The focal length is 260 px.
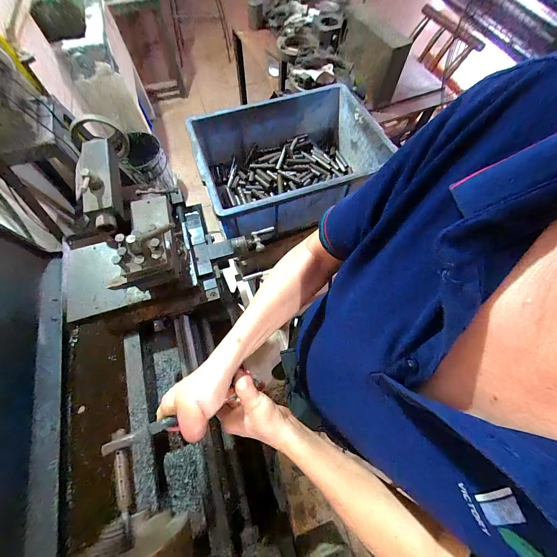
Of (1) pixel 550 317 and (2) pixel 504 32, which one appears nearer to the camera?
(1) pixel 550 317

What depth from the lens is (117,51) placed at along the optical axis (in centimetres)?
153.2

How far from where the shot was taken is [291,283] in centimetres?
34.9

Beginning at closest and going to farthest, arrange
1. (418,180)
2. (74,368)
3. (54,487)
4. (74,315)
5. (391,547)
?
(418,180) → (391,547) → (74,315) → (54,487) → (74,368)

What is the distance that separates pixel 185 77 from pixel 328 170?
1.99 m

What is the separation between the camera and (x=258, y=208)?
59.2 centimetres

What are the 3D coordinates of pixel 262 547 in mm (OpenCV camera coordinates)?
(-24, 405, 393)

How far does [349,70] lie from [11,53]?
3.450ft

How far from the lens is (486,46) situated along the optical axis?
1.36 meters

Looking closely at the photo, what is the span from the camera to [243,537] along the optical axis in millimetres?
397

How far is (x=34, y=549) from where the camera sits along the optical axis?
479 millimetres

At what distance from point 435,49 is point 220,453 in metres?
2.11

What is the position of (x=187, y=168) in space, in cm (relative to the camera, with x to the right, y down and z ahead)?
(-67.2, -81.6, 192.5)

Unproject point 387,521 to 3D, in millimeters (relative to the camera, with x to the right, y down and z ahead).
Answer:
(121, 268, 288)

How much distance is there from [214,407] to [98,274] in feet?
1.19

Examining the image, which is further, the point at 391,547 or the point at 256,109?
the point at 256,109

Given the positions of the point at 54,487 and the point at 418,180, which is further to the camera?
the point at 54,487

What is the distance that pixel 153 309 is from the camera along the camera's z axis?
1.595 feet

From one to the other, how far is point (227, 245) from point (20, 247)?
1.811 ft

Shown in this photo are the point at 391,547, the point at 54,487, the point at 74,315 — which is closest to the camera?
the point at 391,547

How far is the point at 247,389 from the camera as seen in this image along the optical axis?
1.076 feet

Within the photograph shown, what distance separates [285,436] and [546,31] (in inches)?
92.92

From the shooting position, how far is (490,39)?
1.36 metres
